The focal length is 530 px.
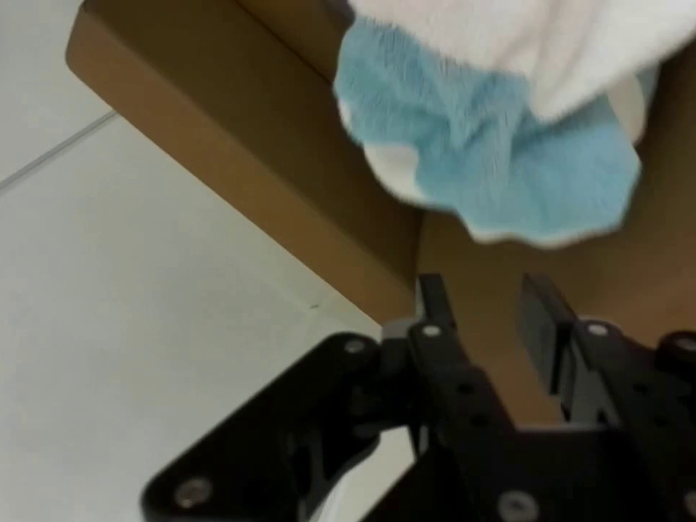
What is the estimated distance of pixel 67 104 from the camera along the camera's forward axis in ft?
4.18

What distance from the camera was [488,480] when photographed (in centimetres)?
7.2

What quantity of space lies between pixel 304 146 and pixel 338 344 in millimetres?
685

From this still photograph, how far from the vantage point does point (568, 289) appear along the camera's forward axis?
1.716 ft

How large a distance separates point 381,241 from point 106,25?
1.462 feet

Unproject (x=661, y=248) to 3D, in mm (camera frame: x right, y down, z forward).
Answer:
(280, -11, 455)

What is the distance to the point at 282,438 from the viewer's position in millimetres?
93

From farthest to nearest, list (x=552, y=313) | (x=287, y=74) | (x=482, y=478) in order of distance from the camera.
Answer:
(x=287, y=74) → (x=552, y=313) → (x=482, y=478)

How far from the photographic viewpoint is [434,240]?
2.512ft

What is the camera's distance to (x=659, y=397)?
9.3 centimetres

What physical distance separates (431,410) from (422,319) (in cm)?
4.7

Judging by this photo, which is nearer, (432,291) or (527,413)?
(432,291)

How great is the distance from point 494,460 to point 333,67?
2.777 feet

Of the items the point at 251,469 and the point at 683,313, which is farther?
the point at 683,313

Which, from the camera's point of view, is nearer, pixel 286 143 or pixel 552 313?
pixel 552 313

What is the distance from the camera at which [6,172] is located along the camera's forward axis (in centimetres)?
113.5

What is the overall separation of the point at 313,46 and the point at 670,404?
839 millimetres

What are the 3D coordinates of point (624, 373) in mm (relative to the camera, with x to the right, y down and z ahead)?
(55, 22, 102)

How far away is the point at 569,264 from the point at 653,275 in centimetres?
8.7

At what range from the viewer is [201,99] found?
2.335ft

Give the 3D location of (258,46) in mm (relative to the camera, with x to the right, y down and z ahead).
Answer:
(-135, -327, 822)

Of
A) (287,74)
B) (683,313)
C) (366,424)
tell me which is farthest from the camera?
(287,74)

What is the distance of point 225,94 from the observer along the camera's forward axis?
739 mm
